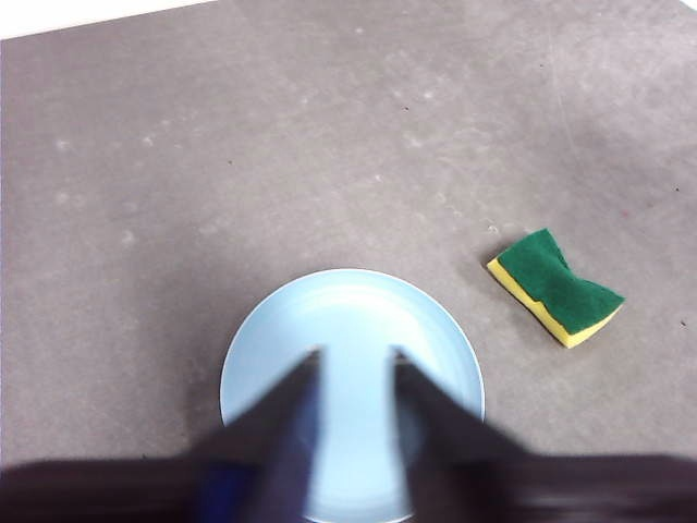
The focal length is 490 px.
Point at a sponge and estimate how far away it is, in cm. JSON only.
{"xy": [557, 286], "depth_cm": 45.0}
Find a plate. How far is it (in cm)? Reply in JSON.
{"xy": [349, 311], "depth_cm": 43.7}
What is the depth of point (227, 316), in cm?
42.9
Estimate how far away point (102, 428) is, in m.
0.366
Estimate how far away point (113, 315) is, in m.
0.417
